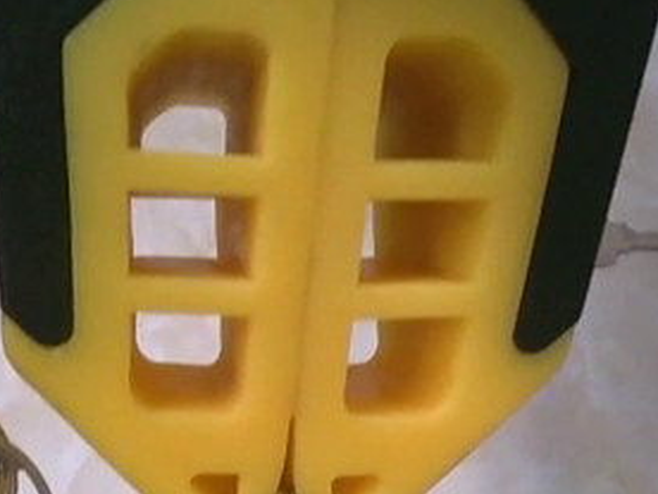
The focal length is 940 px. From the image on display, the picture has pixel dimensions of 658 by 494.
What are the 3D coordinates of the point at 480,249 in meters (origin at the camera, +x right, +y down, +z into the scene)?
(0.013, 0.000, 0.084)

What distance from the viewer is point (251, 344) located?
0.083 meters

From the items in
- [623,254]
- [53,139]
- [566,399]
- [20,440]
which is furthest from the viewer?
[623,254]

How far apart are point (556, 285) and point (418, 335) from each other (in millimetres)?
15

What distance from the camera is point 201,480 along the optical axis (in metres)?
0.090

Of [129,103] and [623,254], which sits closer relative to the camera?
[129,103]

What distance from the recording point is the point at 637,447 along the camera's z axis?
269mm

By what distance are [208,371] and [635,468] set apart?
0.206 meters

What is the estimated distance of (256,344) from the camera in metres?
0.083

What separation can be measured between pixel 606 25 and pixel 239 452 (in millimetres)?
49

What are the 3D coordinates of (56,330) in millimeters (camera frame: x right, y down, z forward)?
(-24, 7, 80)

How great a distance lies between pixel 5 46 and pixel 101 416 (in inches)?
1.30

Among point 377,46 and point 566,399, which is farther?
point 566,399

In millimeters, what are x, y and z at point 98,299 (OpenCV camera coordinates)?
(-20, 5, 79)

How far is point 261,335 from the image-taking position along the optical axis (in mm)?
83

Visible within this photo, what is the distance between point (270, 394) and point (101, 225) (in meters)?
0.022

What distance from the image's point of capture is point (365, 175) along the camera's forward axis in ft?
0.261

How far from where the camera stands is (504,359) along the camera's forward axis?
8.8 centimetres

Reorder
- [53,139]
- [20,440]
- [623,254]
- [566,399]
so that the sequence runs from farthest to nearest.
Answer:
[623,254]
[566,399]
[20,440]
[53,139]

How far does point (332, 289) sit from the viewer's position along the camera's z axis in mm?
83

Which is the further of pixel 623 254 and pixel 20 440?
pixel 623 254

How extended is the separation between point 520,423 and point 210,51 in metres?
0.216

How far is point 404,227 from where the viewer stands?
0.093 m
